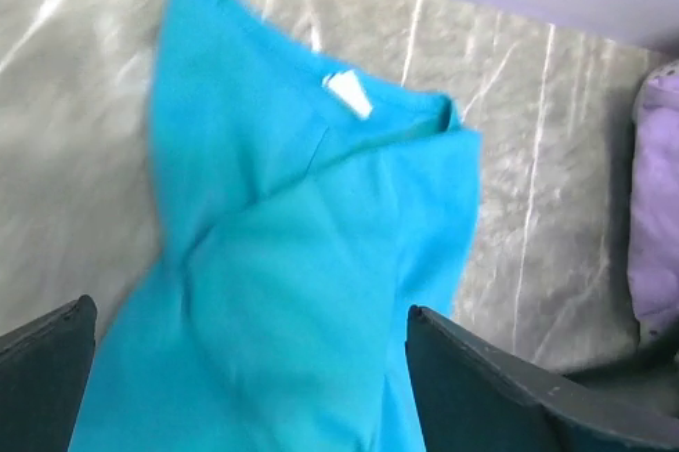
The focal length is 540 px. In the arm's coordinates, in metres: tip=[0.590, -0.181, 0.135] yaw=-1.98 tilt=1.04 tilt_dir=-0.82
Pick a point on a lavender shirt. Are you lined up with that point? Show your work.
Lavender shirt: at (674, 220)
Going straight down, the gripper lands at: (123, 295)
Gap right in the picture ~ 0.426 m
Gap up in the picture ~ 0.054 m
Picture right, in the arm's axes = (cos(yaw), sin(yaw)) = (cos(-1.98), sin(-1.98)) = (-0.398, -0.917)
Picture up, in the arm's axes = (-sin(yaw), cos(yaw)) = (0.917, -0.398)
Move = gap right * picture right + gap up * picture up = 0.426 * (-0.398, -0.917) + 0.054 * (0.917, -0.398) = (-0.120, -0.412) m
Target = tip + move = (0.590, -0.181) + (-0.120, -0.412) = (0.470, -0.593) m
Length of the move = sqrt((-0.120)**2 + (-0.412)**2) = 0.429 m
Lined up (within 0.02 m)? 0.429 >= 0.02, so no
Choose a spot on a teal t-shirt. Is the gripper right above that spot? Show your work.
Teal t-shirt: at (286, 275)
Going straight down, the gripper lands at: (123, 295)
Gap right in the picture ~ 0.075 m
Gap up in the picture ~ 0.010 m
Picture right, in the arm's axes = (cos(yaw), sin(yaw)) = (cos(-1.98), sin(-1.98)) = (-0.398, -0.917)
Picture up, in the arm's axes = (-sin(yaw), cos(yaw)) = (0.917, -0.398)
Move = gap right * picture right + gap up * picture up = 0.075 * (-0.398, -0.917) + 0.010 * (0.917, -0.398) = (-0.021, -0.073) m
Target = tip + move = (0.590, -0.181) + (-0.021, -0.073) = (0.569, -0.254) m
Length of the move = sqrt((-0.021)**2 + (-0.073)**2) = 0.076 m
Lined up (within 0.02 m)? 0.076 >= 0.02, so no
